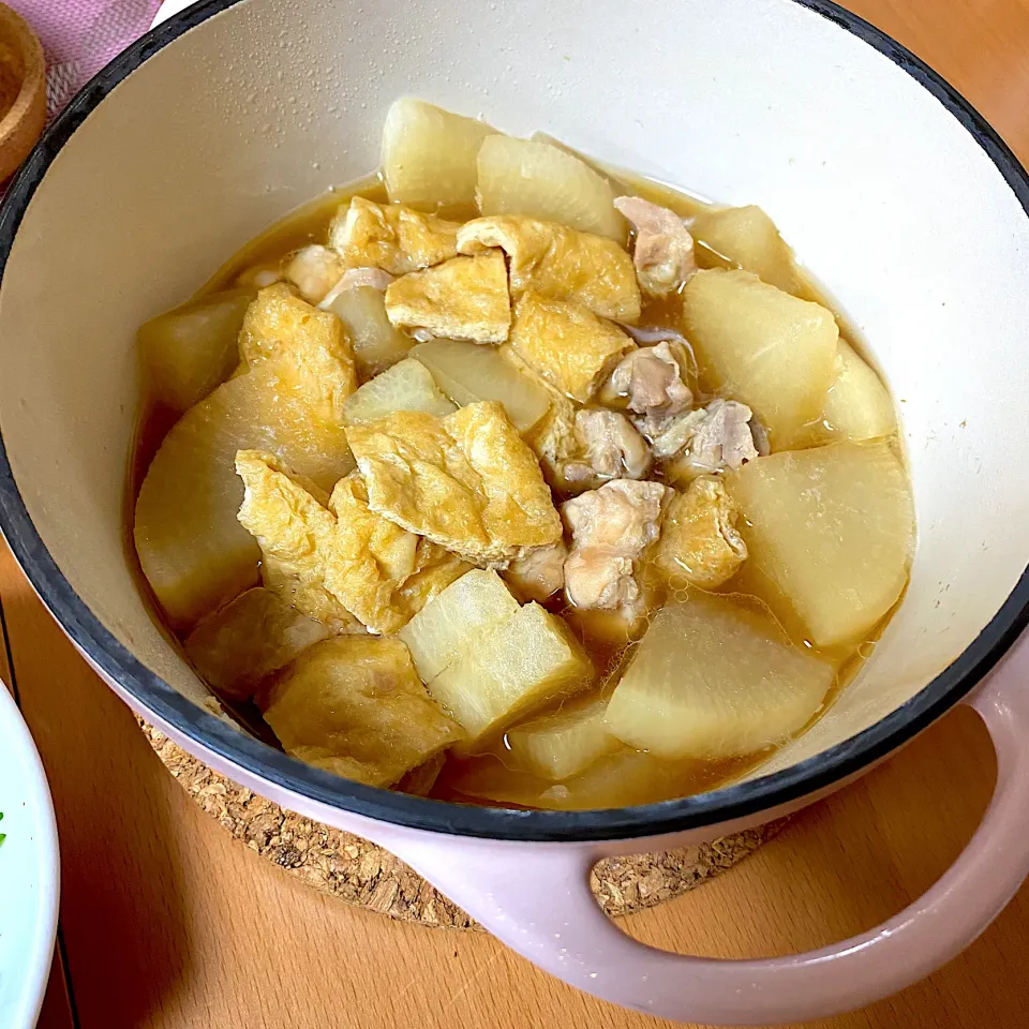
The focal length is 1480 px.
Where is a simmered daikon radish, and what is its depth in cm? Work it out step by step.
Position in the image: (582, 787)
Edge pixels: (445, 785), (711, 778)
Apparent size = √((711 − 445)² + (785 − 778)²) = 266 px
Physical size ≈ 6.7 cm
Distance = focal length × physical size / apparent size = 1480 × 6.7 / 266 = 37.3 cm
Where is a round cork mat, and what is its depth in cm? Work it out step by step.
Position in the image: (396, 880)
Edge pixels: (160, 757), (771, 837)
Apparent size = √((771 − 160)² + (837 − 757)²) = 616 px
Physical size ≈ 15.6 cm
Distance = focal length × physical size / apparent size = 1480 × 15.6 / 616 = 37.5 cm
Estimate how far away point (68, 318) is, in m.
0.395
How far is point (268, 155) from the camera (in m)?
0.461
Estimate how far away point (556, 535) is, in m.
0.408
